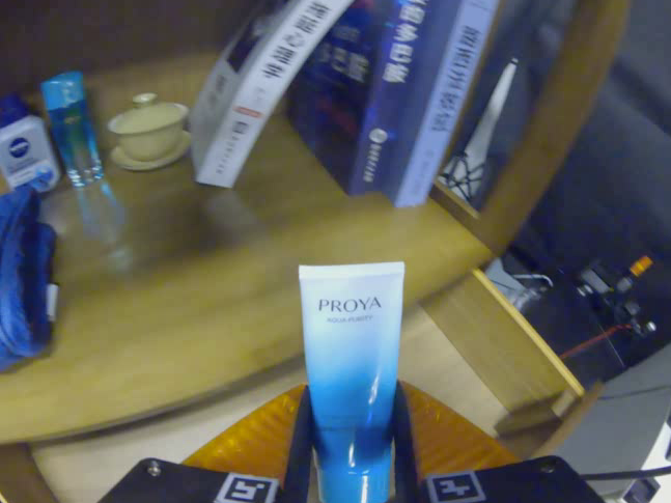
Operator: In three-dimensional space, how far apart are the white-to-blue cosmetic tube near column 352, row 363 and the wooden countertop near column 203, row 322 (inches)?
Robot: About 4.9 in.
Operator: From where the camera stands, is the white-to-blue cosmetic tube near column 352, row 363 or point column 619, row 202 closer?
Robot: The white-to-blue cosmetic tube near column 352, row 363.
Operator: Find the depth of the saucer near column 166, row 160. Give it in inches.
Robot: About 12.0 in.
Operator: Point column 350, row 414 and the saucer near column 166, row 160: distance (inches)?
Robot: About 12.4 in.
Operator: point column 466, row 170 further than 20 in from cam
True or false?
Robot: True.
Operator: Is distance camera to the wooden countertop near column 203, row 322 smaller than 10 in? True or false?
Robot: True.
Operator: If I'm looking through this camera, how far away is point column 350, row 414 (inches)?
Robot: About 4.7 in.
